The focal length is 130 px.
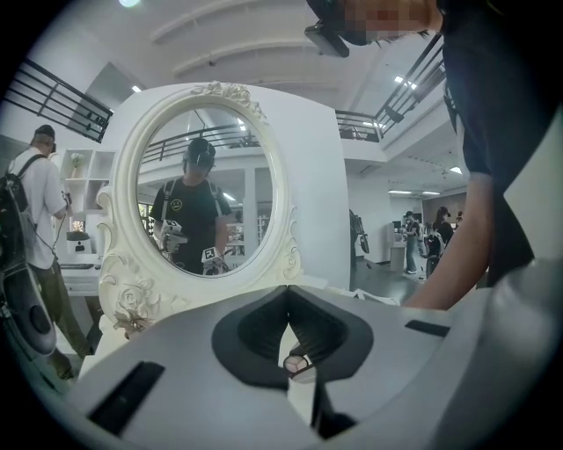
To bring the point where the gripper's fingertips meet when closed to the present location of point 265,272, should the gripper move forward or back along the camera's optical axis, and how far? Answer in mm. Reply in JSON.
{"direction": "forward", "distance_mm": 371}

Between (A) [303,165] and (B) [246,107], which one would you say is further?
(A) [303,165]

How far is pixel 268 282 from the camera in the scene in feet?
1.60

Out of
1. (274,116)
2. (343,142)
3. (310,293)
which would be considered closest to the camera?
(310,293)

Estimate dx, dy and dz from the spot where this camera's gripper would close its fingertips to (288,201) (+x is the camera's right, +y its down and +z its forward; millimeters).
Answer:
(15, -144, 461)

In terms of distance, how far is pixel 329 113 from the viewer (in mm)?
953

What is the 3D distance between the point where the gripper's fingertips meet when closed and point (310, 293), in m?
0.02

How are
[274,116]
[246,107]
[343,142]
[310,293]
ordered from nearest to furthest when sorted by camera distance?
[310,293], [246,107], [274,116], [343,142]

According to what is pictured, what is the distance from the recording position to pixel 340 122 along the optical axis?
9.138ft

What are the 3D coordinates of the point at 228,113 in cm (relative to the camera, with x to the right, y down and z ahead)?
(-21.7, -42.7, 41.2)

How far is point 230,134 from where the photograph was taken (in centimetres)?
45.7

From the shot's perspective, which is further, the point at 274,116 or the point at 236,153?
the point at 274,116

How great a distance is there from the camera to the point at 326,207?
0.91m

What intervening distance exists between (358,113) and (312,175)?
3.76 m

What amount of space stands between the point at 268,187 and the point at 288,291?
504 mm

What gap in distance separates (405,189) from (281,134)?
4.88m

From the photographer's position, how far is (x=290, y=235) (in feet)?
1.86

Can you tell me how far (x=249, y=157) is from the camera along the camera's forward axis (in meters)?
0.52

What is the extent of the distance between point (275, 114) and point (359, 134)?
314.1cm

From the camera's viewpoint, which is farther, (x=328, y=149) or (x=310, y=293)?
(x=328, y=149)

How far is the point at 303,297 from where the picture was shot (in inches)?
3.28

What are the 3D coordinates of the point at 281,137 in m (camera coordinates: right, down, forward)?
(-0.018, -0.595, 0.835)

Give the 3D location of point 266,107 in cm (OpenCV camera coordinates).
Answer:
(-13.2, -86.9, 81.4)

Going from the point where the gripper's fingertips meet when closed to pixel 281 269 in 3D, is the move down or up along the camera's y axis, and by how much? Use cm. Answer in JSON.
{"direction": "down", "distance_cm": 13.8}

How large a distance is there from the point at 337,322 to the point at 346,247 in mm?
1007

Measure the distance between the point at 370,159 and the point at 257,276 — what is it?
349.4 cm

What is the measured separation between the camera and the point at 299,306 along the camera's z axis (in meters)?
0.09
